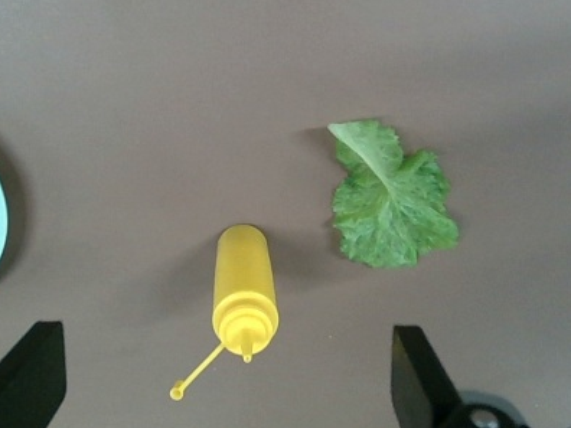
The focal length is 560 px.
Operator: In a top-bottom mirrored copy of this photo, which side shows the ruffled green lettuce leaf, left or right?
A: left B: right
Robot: B
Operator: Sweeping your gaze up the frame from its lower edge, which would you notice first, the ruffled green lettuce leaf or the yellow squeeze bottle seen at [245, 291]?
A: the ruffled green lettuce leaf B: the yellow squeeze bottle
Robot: B
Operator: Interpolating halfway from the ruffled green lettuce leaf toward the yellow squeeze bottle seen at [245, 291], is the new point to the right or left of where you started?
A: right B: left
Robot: B
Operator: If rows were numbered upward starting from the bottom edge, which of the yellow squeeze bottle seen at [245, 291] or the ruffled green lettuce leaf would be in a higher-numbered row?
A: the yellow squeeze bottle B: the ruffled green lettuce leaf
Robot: B
